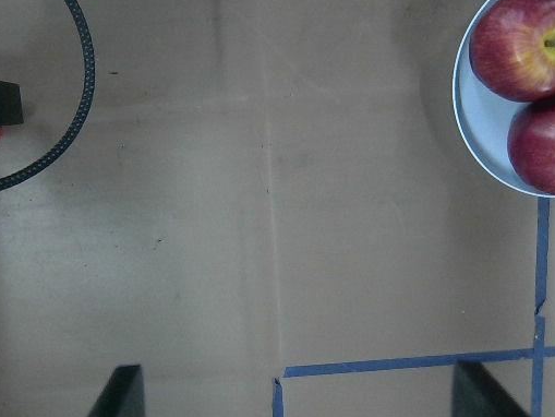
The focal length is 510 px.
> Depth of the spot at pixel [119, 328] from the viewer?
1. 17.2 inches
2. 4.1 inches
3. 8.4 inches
1
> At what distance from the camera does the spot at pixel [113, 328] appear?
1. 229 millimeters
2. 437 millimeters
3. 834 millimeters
2
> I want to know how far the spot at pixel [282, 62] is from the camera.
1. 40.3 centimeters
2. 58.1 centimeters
1
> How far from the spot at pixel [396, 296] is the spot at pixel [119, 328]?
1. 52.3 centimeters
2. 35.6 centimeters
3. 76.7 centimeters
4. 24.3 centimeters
4
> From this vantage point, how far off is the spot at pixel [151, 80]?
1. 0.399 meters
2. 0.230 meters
1
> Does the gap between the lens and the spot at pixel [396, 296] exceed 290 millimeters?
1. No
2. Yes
2
